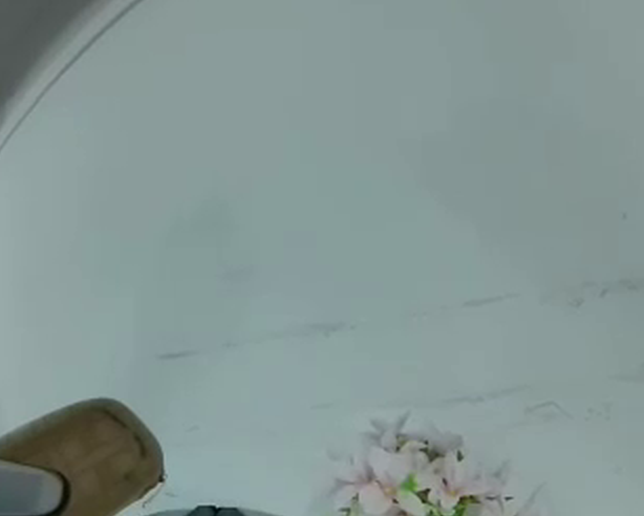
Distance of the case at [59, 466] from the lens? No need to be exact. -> around 11 cm
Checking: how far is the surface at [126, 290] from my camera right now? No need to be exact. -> around 54 cm
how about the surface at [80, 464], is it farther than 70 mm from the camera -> yes
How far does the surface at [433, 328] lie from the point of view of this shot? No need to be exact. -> around 39 cm
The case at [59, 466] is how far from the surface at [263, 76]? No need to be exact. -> around 63 cm
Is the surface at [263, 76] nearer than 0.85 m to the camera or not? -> yes
